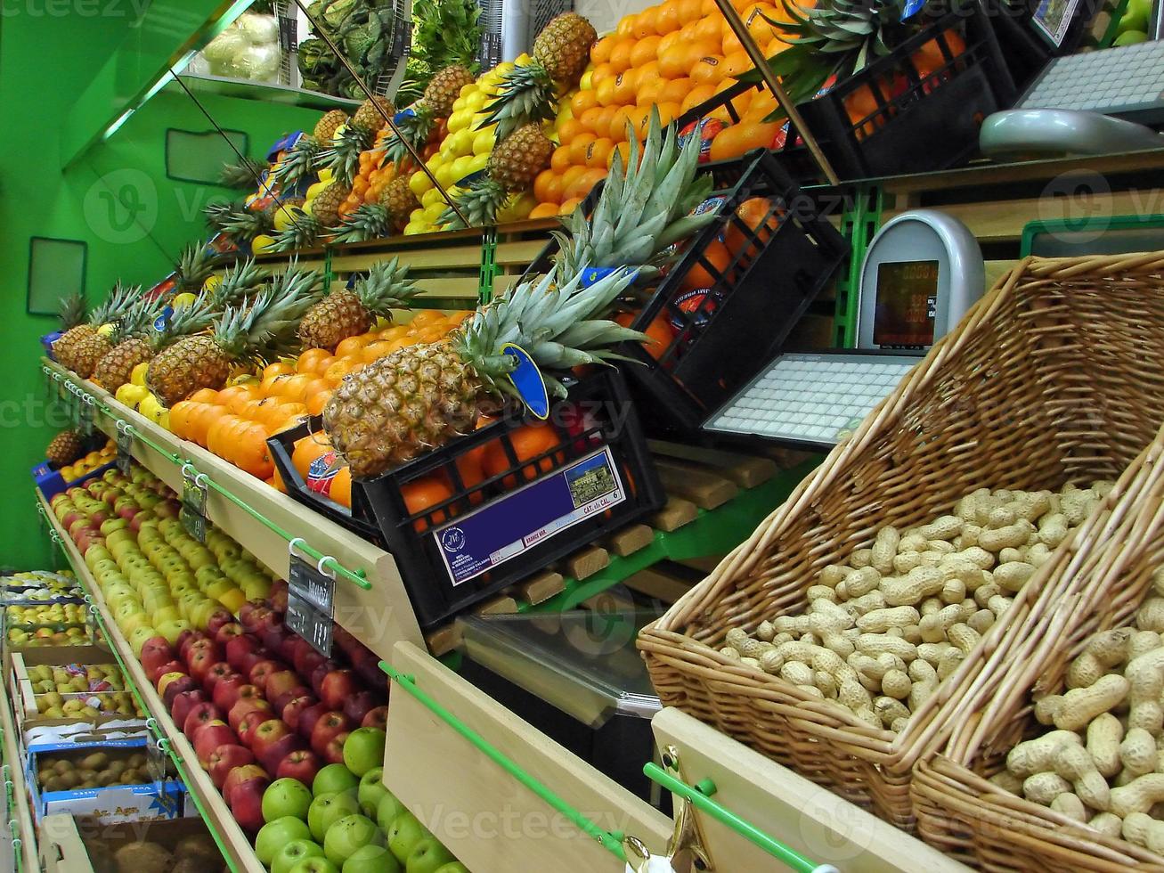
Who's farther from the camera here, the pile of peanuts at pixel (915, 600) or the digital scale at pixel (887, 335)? the digital scale
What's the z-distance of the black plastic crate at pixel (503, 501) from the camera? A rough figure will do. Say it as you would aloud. five feet
